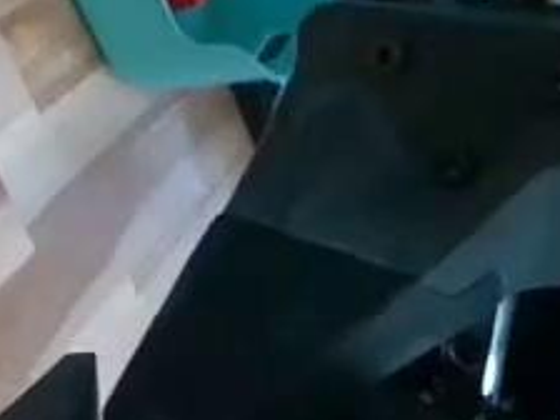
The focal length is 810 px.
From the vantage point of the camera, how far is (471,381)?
0.15 meters

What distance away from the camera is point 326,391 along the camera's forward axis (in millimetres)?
90

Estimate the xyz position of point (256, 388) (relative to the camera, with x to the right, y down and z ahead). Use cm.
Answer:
(-0.3, 1.8, 8.4)

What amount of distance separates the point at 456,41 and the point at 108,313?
0.894ft

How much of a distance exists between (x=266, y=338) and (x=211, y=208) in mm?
376

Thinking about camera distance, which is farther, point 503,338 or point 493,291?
point 503,338

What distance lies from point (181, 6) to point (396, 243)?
35.1cm

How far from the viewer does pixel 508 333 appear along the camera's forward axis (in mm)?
148

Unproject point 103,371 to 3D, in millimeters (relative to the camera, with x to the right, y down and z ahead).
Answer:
(-77, 71, 349)

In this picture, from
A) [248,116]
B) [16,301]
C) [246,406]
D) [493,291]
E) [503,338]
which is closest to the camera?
[246,406]

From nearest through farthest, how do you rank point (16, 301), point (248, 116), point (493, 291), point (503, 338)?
1. point (493, 291)
2. point (503, 338)
3. point (16, 301)
4. point (248, 116)

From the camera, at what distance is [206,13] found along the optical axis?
1.534ft

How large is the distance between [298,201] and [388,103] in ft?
0.08

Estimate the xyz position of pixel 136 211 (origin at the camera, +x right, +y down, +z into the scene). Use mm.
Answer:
(-71, 1, 393)

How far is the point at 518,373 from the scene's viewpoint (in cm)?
15.0

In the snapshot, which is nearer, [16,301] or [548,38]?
[548,38]

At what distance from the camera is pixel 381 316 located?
92mm

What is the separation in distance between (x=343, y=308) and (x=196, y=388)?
1.9cm

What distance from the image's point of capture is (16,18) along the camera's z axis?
1.099 ft

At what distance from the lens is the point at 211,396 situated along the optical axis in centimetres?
8.4

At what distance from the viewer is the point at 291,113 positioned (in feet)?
0.40

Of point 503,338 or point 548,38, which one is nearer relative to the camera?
point 548,38
